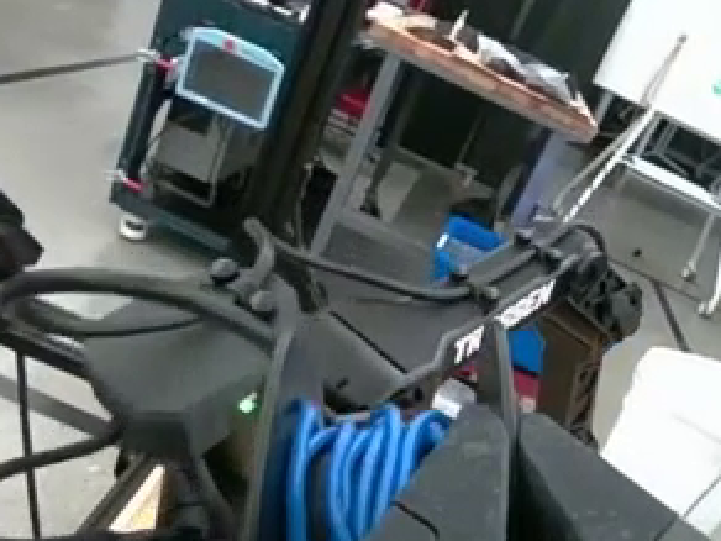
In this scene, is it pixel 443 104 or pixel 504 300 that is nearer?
pixel 504 300

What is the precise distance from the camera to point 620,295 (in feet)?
1.76

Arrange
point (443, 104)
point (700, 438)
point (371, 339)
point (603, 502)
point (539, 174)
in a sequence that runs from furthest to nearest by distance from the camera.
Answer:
point (443, 104) → point (539, 174) → point (700, 438) → point (371, 339) → point (603, 502)

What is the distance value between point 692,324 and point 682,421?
9.199 ft

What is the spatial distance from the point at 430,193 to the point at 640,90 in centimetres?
190.0

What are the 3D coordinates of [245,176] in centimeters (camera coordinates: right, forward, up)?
(-40.4, 294.2, 33.4)

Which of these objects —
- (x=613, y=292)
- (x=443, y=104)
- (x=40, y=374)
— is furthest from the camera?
(x=443, y=104)

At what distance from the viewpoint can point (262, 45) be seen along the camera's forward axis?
246.8 cm

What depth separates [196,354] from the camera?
0.31 metres

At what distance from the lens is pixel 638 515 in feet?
0.23

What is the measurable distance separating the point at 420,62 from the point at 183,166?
0.89 metres

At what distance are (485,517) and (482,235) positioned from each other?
2.42m

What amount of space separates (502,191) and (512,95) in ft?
2.83

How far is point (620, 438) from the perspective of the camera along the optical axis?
1984mm

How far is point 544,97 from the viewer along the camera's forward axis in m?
2.37

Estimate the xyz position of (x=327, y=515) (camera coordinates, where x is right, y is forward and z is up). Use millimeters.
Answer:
(-4, 111, -34)

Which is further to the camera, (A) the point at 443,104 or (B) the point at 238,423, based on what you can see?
(A) the point at 443,104

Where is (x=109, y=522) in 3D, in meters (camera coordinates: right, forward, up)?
(-0.208, 0.678, -0.211)

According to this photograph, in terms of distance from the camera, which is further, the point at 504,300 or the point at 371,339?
the point at 504,300

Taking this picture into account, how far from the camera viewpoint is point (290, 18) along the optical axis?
2.46m

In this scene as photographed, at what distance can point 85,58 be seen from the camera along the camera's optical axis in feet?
14.26

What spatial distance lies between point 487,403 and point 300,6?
100.90 inches

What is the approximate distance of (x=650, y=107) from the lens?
4.69m
